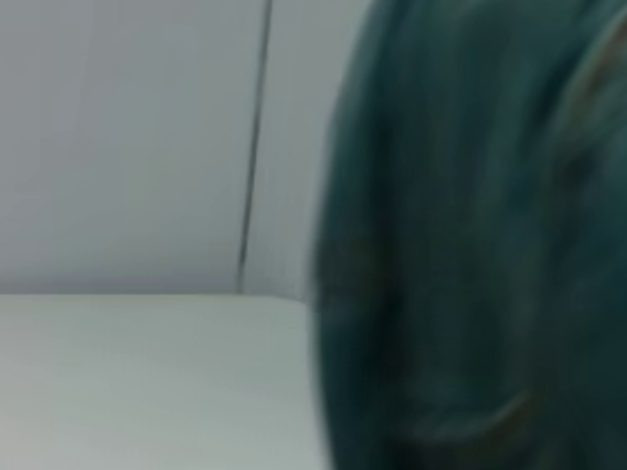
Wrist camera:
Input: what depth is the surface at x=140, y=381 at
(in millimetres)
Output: 813 millimetres.
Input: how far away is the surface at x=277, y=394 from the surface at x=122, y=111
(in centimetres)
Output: 39.0 centimetres.
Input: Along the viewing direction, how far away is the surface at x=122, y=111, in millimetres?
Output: 1129 millimetres.
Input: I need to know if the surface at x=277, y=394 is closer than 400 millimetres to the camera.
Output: No.
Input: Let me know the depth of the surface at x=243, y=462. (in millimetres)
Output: 668 millimetres.
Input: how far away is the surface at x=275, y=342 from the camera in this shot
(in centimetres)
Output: 98.6 centimetres.
